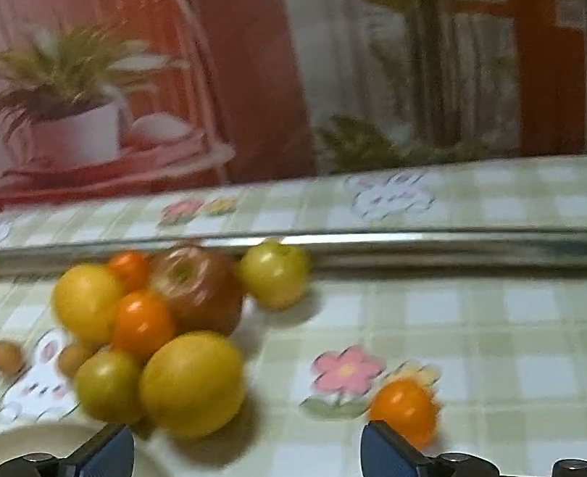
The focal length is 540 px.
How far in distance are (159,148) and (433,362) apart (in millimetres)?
562

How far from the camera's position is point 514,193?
1.475ft

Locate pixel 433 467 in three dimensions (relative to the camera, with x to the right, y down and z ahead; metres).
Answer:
(0.028, 0.043, 0.095)

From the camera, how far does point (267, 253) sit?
0.355m

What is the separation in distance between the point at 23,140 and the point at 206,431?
0.655 meters

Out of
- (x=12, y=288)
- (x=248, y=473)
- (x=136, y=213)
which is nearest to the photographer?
(x=248, y=473)

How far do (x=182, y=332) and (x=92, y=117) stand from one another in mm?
518

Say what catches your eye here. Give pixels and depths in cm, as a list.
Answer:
- reddish apple (197, 285): 32.2 cm
- big yellow fruit (192, 385): 26.2 cm

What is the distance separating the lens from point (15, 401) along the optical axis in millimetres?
333

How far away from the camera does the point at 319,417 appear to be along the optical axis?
285 millimetres

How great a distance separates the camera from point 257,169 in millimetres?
764

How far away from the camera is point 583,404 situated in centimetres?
25.4

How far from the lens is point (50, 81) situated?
27.38 inches

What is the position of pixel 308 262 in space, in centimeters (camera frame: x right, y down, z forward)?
(1.0, 1.6, 36.1)

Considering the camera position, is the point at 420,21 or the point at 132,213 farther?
the point at 420,21

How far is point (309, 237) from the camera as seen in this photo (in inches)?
15.22

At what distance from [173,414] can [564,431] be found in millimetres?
204

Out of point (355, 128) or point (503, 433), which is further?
point (355, 128)
